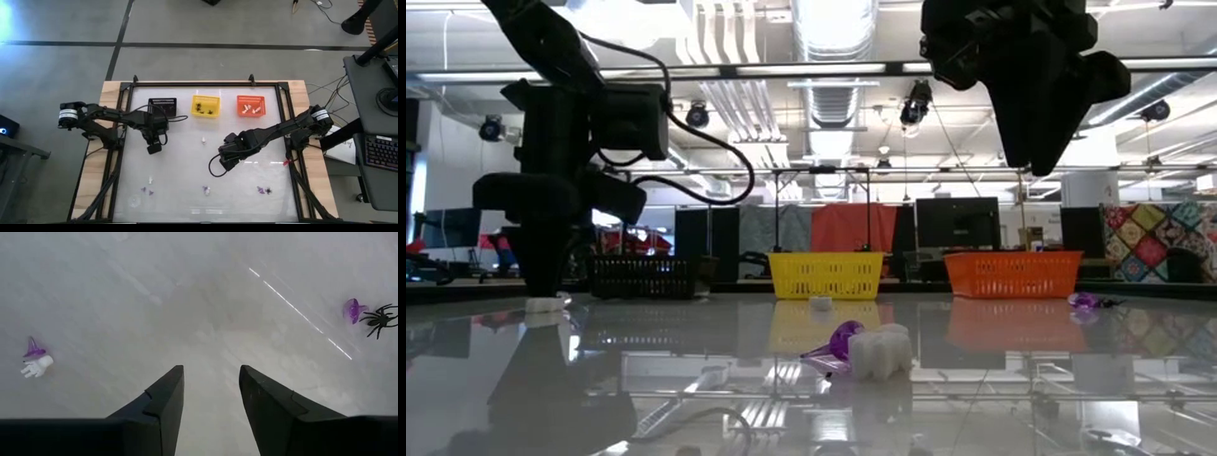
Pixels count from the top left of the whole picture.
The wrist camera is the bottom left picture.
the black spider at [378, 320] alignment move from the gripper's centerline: Right: 16.5 centimetres, up: 0.8 centimetres.
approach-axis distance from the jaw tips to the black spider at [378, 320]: 9.5 centimetres.
